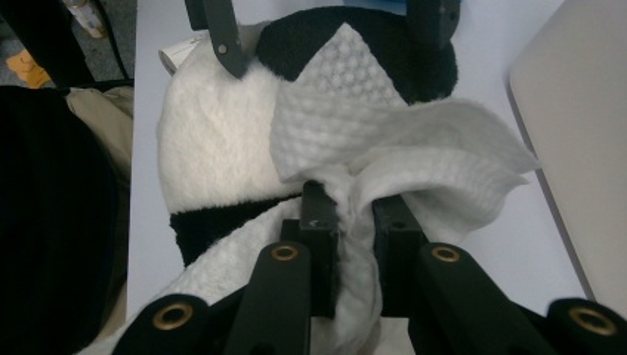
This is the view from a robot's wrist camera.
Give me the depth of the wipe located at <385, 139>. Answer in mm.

The camera is 91 mm from the wipe located at <385, 139>.

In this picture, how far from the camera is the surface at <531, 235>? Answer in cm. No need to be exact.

Close to 23 cm.

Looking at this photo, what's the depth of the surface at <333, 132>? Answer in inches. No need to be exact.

About 3 in from the camera.

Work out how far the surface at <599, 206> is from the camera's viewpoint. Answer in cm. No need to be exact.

I'd estimate 20 cm.

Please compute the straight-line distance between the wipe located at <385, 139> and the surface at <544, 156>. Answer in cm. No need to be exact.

I get 21 cm.

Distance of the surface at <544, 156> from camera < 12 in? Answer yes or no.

Yes.

